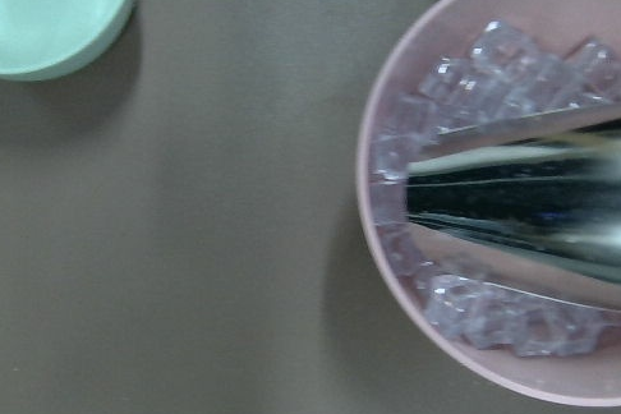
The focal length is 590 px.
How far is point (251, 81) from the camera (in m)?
0.362
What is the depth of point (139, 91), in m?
0.361
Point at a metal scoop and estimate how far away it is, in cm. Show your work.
Pixel: (559, 206)
Opposite edges: (546, 114), (546, 295)
Size in pixels = 295 − 114 = 181 px
True size ≈ 8.3 cm
Depth = focal length × true size ÷ size in pixels = 590 × 8.3 ÷ 181 = 27.1 cm
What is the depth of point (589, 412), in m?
0.347
